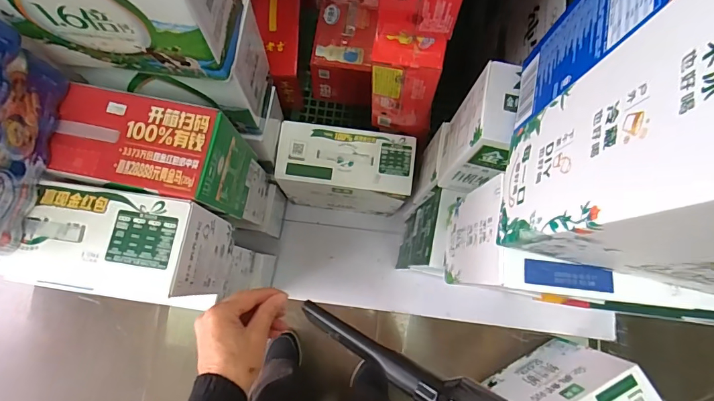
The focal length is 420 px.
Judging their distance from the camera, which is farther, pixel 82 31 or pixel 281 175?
pixel 281 175

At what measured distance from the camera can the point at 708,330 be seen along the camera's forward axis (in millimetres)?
1330

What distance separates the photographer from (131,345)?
1.08 metres

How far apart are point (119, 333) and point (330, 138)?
0.79m

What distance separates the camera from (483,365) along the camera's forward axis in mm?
1165

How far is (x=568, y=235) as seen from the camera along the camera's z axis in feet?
1.02

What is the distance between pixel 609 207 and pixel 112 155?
0.47 meters

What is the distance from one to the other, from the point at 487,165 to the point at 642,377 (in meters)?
0.62

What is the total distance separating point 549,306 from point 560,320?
0.04 metres

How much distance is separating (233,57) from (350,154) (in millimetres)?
366

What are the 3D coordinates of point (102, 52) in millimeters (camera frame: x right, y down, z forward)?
(-263, -153, 420)

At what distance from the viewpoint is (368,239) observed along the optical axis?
3.489 feet

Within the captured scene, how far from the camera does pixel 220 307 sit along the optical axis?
403mm

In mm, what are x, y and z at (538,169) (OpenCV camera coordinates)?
(154, -27, 362)

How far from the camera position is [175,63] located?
0.43 m

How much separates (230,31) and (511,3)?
2.067 ft

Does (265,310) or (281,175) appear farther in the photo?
(281,175)

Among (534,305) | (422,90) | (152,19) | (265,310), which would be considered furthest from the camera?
(534,305)

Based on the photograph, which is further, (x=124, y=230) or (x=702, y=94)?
(x=124, y=230)

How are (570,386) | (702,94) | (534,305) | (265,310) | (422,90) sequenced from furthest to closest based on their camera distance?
(534,305), (570,386), (422,90), (265,310), (702,94)

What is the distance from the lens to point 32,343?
42.83 inches

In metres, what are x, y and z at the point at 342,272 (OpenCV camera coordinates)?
(-0.038, 0.180, 1.059)

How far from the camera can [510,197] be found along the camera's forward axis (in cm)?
41.3
